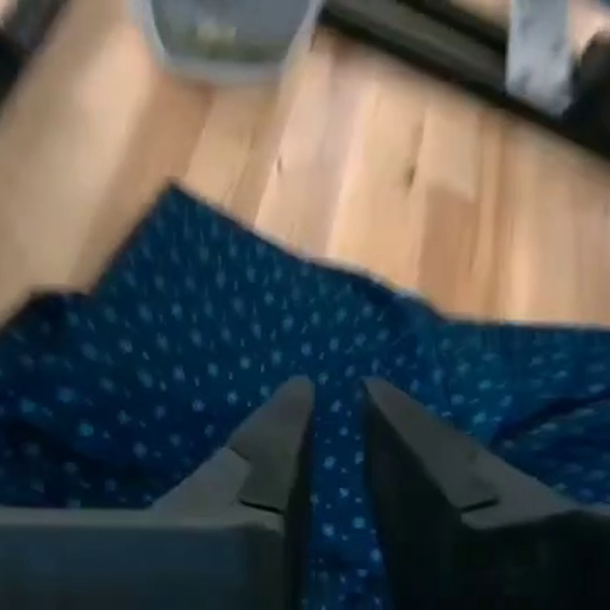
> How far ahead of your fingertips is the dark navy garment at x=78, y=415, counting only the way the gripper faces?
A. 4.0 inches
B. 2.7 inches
A. 4.0 inches
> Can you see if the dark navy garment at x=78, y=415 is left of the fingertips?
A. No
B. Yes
B. Yes
